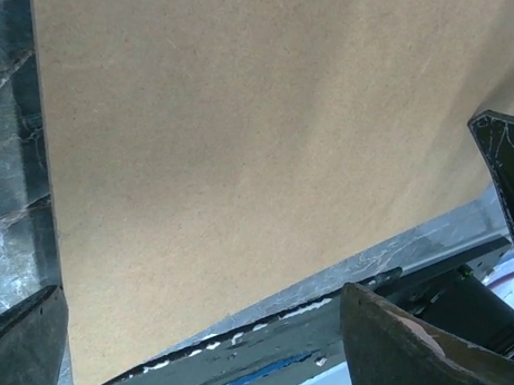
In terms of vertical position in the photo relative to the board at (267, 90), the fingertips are further down.
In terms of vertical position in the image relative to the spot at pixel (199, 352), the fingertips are further up.
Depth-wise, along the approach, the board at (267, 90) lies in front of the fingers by 2.3 in.
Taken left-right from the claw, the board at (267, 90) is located 0.8 in right.
